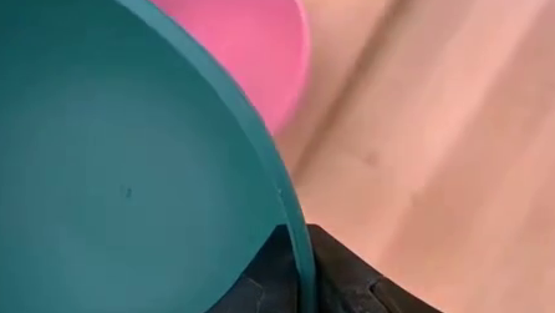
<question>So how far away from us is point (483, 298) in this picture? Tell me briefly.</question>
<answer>32.3cm from the camera.</answer>
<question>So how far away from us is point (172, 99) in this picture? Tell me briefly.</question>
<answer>11.6cm from the camera.</answer>
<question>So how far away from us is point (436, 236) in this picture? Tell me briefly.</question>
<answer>33.6cm from the camera.</answer>
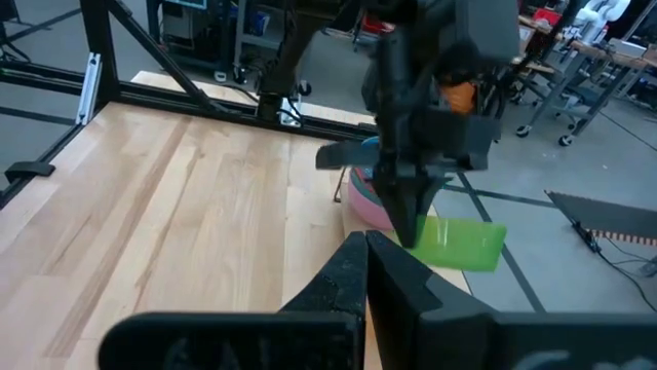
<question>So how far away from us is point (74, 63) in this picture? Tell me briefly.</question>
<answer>251.4cm from the camera.</answer>
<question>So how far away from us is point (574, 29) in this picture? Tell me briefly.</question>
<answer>300.7cm from the camera.</answer>
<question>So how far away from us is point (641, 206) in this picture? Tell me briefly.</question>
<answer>289.8cm from the camera.</answer>
